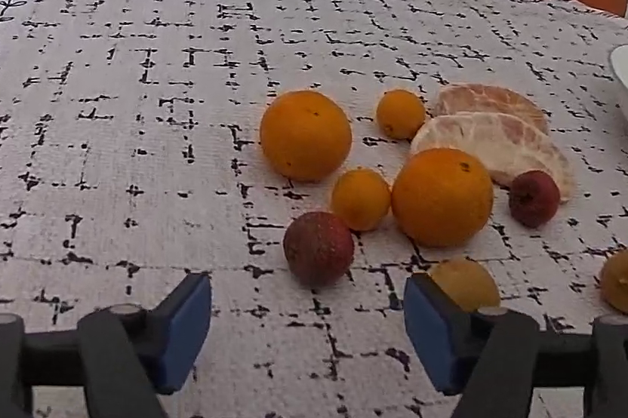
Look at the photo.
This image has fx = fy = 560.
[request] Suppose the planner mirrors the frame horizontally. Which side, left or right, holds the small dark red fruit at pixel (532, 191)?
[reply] left
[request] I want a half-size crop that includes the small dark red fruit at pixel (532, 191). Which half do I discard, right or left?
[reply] left
